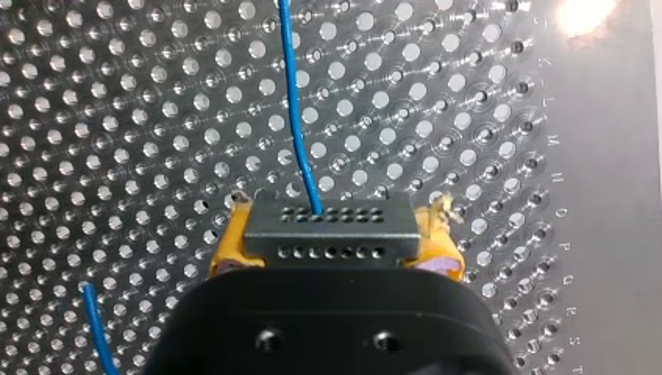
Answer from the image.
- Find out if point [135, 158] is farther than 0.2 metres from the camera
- yes
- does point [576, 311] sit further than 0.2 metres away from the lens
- yes
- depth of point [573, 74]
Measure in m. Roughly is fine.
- Its depth is about 0.24 metres.
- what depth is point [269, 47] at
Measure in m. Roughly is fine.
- Roughly 0.26 metres from the viewpoint.
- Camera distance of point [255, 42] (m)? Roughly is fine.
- 0.26 metres or so.
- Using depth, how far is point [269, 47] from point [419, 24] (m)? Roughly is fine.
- ~0.08 metres
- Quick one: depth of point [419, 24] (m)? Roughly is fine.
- Roughly 0.24 metres from the viewpoint.
